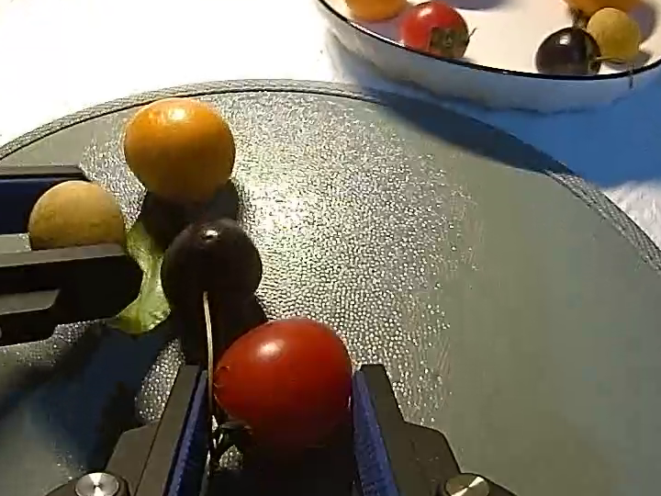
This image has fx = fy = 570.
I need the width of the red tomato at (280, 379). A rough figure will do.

I'd say 3 centimeters.

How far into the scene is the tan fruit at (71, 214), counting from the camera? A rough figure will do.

Somewhere near 13 centimeters.

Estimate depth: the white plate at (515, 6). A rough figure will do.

The camera is 24 centimeters from the white plate at (515, 6).

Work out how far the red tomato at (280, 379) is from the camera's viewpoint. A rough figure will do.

That's 11 centimeters.

